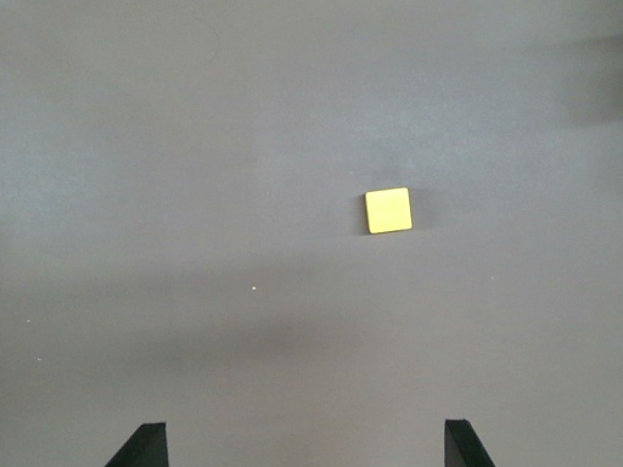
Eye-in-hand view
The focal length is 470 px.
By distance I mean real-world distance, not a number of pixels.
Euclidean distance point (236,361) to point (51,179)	339 millimeters.
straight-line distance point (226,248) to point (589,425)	544 millimeters.
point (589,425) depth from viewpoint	603 millimeters.
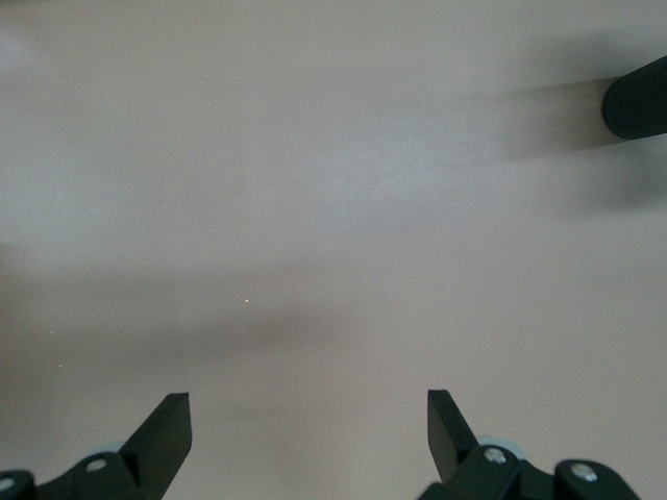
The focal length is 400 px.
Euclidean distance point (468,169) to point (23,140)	664 millimeters.
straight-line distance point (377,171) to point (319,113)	121 millimeters.
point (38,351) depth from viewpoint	631 millimeters.
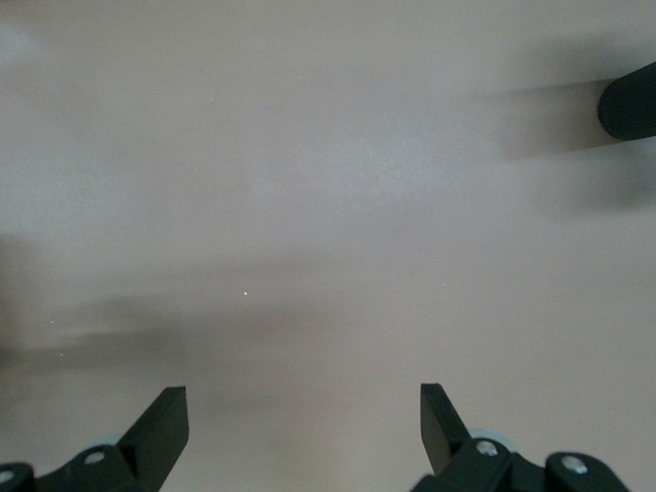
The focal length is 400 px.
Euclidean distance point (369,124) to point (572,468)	553 millimeters.
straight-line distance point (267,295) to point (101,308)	264 millimeters.
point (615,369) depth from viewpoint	638 millimeters.
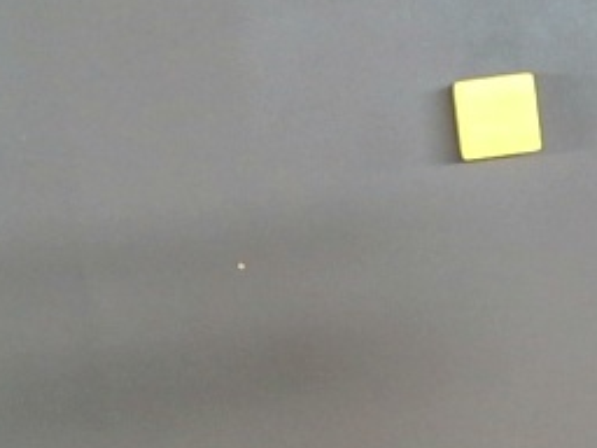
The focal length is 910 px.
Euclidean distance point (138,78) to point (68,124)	58 millimeters.
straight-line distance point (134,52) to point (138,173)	82 millimeters.
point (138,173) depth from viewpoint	632 millimeters.
